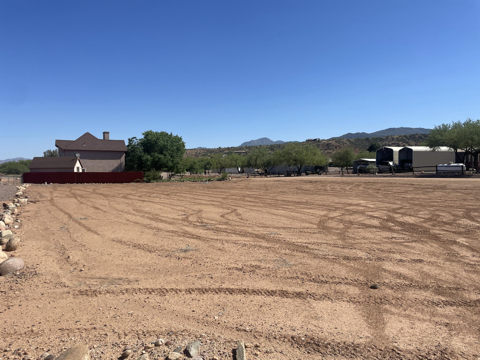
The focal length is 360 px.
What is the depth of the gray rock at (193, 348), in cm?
297.0
